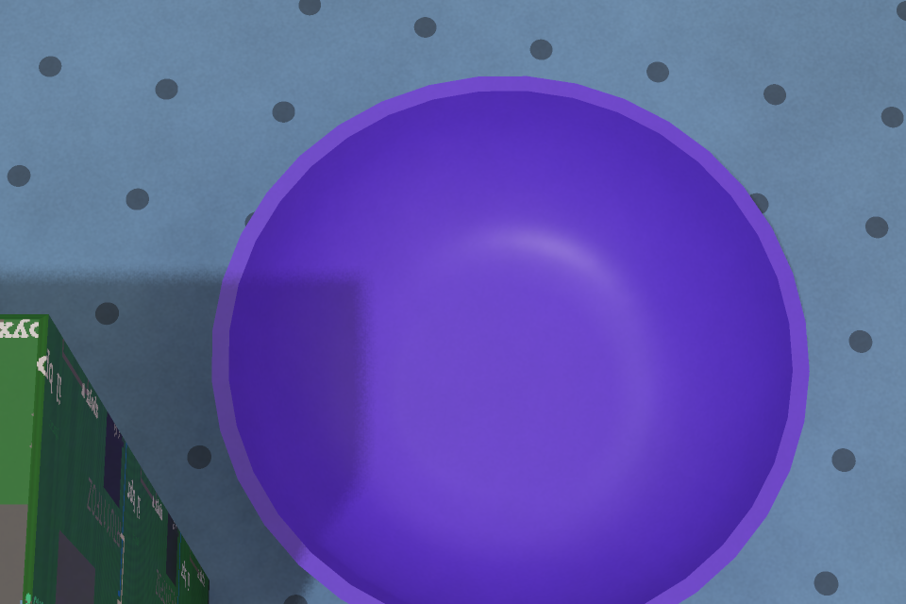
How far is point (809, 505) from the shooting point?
37.1cm

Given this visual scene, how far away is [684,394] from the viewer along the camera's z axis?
36.9 centimetres

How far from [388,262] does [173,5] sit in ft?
0.241

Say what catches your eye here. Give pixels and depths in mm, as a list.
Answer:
- bowl (510, 353): 375 mm

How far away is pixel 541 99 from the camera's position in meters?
0.363

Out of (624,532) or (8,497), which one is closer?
(8,497)

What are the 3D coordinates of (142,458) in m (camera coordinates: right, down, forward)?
(-0.059, 0.030, 0.371)

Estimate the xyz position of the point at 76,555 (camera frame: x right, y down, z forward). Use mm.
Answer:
(-42, 28, 217)

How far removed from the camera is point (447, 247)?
0.379m

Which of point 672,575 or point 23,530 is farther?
point 672,575

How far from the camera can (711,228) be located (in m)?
0.365

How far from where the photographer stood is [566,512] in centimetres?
36.6

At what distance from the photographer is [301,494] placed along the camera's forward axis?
1.154 feet

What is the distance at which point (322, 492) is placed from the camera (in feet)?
1.170

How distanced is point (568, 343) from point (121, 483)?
141 millimetres

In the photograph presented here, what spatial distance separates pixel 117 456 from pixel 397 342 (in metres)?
0.132

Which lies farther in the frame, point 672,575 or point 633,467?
point 633,467
